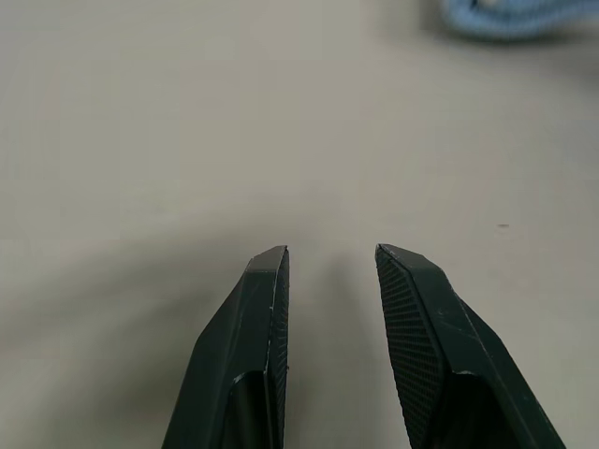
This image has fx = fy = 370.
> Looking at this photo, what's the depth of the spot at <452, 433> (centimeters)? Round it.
6
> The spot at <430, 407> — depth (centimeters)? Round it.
6
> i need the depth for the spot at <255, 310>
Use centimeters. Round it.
7
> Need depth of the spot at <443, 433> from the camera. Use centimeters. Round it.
6
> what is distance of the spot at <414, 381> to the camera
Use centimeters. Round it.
7
